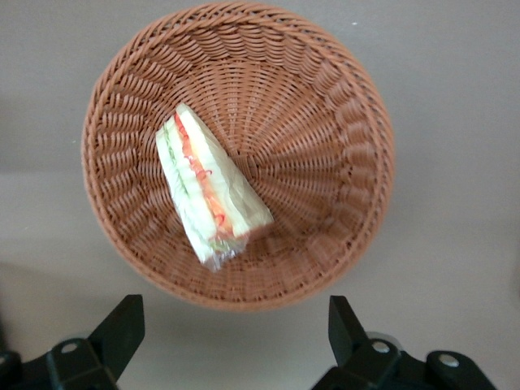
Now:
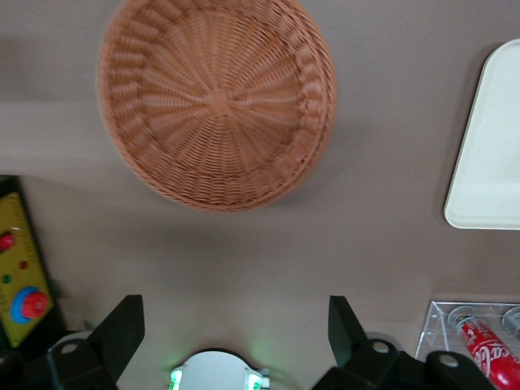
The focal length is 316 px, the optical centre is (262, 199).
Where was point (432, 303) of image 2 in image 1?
out of view
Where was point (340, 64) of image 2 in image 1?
[390, 120]
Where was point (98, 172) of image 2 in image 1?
[84, 255]
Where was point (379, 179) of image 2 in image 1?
[441, 258]
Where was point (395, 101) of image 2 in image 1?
[459, 162]
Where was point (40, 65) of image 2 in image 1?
[16, 130]
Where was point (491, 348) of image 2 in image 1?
out of view
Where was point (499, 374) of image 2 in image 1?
out of view
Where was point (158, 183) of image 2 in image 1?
[158, 274]
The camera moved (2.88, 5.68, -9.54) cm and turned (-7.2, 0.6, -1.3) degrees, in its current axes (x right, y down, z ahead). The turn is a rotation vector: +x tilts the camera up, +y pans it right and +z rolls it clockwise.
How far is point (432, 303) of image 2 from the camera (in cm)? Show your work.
Match in image 1: out of view, so can't triangulate
Estimated depth ≈ 56.0 cm
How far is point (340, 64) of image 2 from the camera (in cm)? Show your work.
Match in image 1: (390, 120)
Lens distortion: small
Without the rotation = (390, 120) rotated by (7.2, -0.6, 1.3) degrees = (393, 80)
Shift in x = 393 − 340 = 53 px
Pixels from centre = 393 − 262 = 131 px
Depth = (focal length × move right − pixels from centre × move ahead) / shift = (316 × 2.88 − 131 × (-9.54)) / 53 = (910.08 − (-1249.74)) / 53 = 2159.82 / 53 = 40.8 cm
